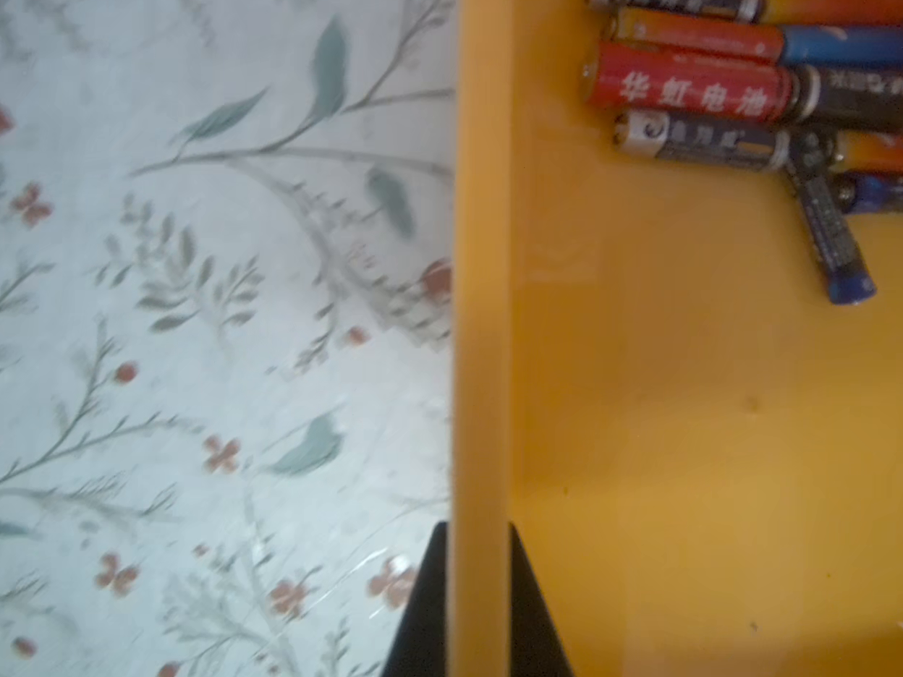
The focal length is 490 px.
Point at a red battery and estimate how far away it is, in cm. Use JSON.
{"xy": [626, 77], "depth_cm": 11.8}
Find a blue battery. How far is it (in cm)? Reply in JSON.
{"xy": [814, 44], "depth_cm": 12.1}
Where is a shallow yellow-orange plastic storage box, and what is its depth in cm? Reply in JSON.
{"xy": [838, 511], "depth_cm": 13.5}
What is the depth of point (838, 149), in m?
0.12
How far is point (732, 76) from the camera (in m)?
0.12
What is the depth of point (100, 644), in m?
0.17
